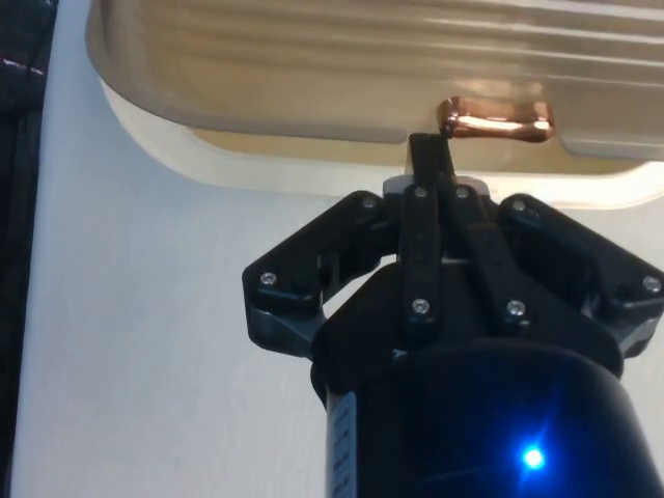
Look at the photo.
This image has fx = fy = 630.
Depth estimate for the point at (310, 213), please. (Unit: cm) 51.0
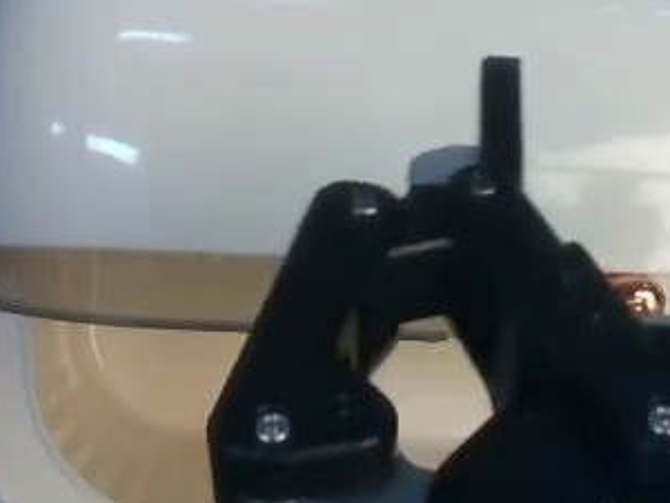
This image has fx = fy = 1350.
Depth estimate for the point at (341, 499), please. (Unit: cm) 15.4
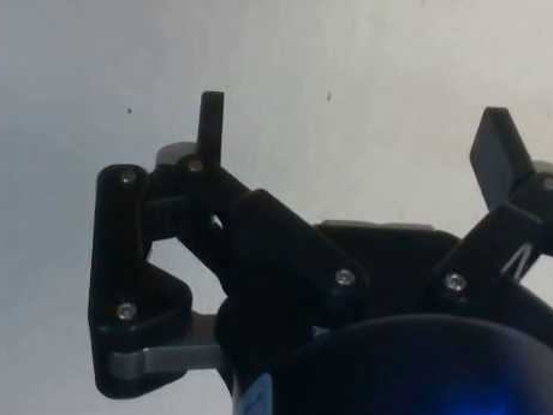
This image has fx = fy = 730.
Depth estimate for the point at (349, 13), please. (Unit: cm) 40.1
